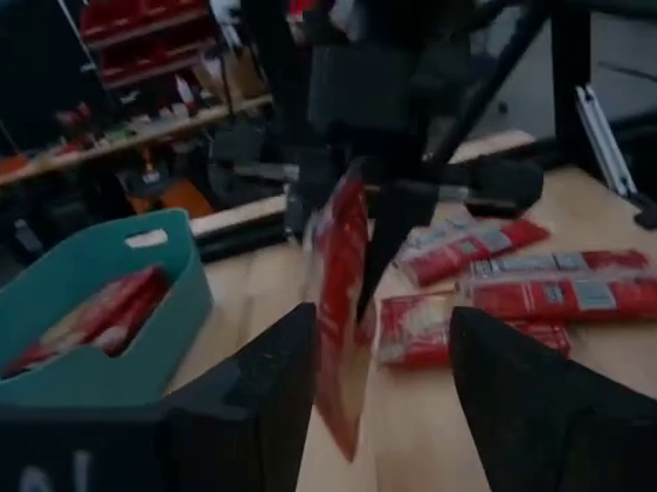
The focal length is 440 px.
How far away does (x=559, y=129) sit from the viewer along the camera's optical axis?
24.09 inches

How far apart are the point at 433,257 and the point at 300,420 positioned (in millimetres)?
423

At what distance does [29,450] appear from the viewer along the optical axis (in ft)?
0.115

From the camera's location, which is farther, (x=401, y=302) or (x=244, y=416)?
(x=401, y=302)

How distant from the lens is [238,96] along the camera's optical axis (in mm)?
2784

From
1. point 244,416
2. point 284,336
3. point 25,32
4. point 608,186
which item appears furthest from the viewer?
point 25,32

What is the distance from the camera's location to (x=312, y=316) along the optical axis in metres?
0.100

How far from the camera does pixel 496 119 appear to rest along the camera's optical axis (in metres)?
3.326

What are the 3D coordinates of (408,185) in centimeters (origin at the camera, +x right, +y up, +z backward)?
(4.1, 3.1, -22.5)

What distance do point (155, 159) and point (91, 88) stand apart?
4.717 ft

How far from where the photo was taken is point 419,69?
18.5cm

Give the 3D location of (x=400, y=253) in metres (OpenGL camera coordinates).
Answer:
(0.085, -0.009, -0.516)

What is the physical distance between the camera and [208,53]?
2.887 m

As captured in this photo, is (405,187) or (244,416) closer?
(244,416)

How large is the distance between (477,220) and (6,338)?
54.2 centimetres

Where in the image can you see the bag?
(345, 315)

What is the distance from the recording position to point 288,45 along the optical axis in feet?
1.613

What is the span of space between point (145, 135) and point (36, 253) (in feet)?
3.188
